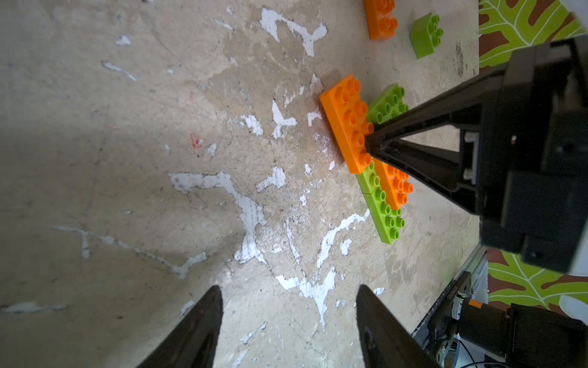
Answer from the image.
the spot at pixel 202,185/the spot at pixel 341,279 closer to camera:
the spot at pixel 202,185
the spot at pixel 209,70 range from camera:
10.9 cm
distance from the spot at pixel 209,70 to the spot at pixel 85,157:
6.6 cm
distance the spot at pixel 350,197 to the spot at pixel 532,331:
33.9 cm
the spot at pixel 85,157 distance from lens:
8.1 cm
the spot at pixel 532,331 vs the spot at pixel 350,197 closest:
the spot at pixel 350,197
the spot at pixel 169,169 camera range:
9.8 cm
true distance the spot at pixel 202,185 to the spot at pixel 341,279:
14.0 cm
